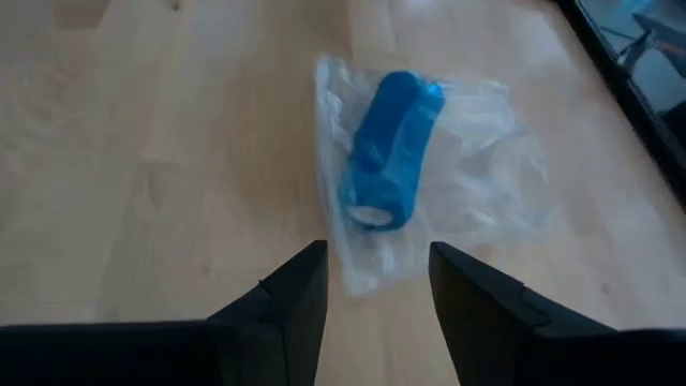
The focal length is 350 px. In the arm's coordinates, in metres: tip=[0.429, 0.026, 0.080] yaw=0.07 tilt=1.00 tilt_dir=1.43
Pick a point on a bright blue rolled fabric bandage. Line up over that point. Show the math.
Bright blue rolled fabric bandage: pixel (388, 151)
Spot straight below the gripper: (315, 319)
Error right in the picture ≈ 0.025 m
Error up in the picture ≈ 0.079 m
Picture right, in the arm's axes = (cos(yaw), sin(yaw)) = (cos(0.07), sin(0.07)) = (0.998, 0.070)
Picture up, in the arm's axes = (-sin(yaw), cos(yaw)) = (-0.070, 0.998)
Move = error right × picture right + error up × picture up = 0.025 × (0.998, 0.070) + 0.079 × (-0.070, 0.998) = (0.019, 0.081) m
Target = tip + move = (0.429, 0.026) + (0.019, 0.081) = (0.448, 0.107) m
Distance to move = √(0.019² + 0.081²) = 0.083 m
Lined up before moving (within 0.02 m)? 0.083 ≥ 0.02, so no
